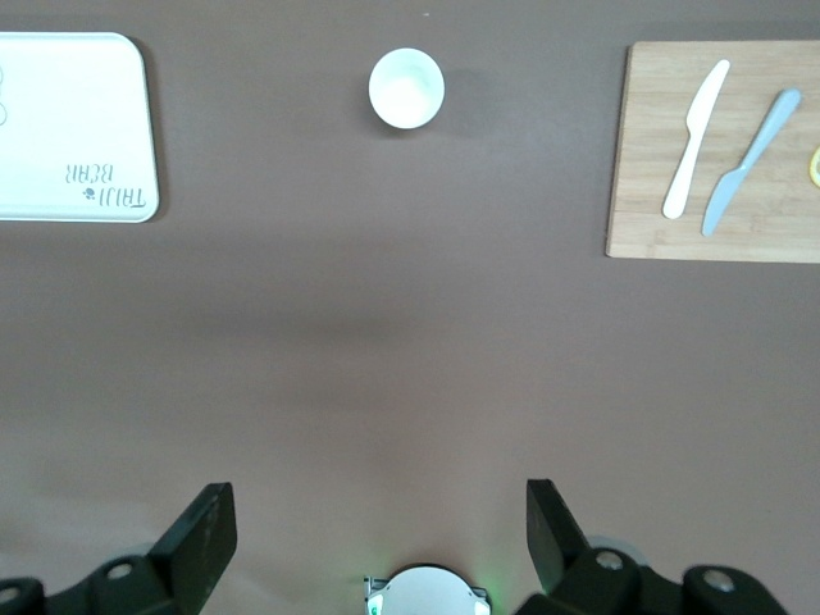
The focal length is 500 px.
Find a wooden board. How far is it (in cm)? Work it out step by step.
Location: (716, 154)
Edges: (712, 41), (712, 260)
Size in pixels = 260 - 41 = 219 px
Real size ≈ 24.2 cm
Distance from the camera = focal length * real size / size in pixels = 500 * 24.2 / 219 = 55.3 cm
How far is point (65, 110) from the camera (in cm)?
60.8
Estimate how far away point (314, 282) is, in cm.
64.4
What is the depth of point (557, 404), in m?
0.664
